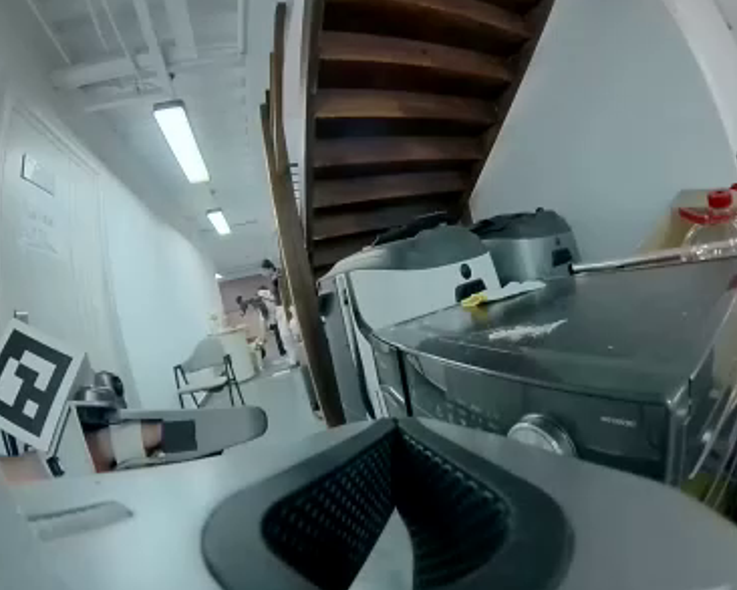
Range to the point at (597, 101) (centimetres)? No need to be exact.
~100 centimetres.
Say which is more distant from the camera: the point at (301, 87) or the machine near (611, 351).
The point at (301, 87).
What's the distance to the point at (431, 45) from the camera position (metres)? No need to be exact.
~1.17 metres.
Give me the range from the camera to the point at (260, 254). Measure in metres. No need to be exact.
~4.27 metres.
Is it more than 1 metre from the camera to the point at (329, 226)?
Yes.
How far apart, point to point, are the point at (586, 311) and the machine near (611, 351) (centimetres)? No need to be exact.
~17 centimetres.
